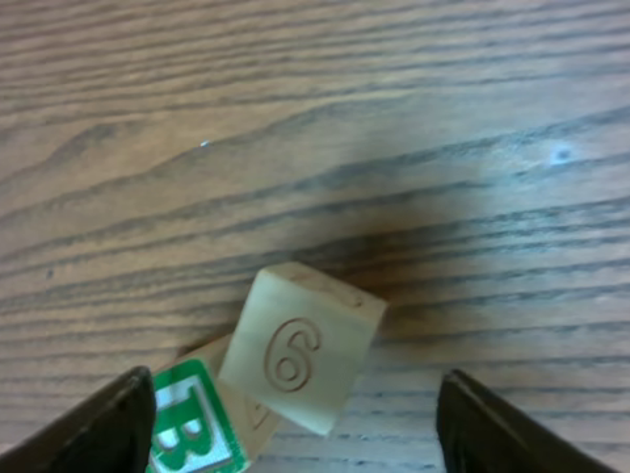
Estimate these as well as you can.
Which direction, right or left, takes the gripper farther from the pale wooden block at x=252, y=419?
Right
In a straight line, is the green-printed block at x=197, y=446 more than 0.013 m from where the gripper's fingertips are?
Yes
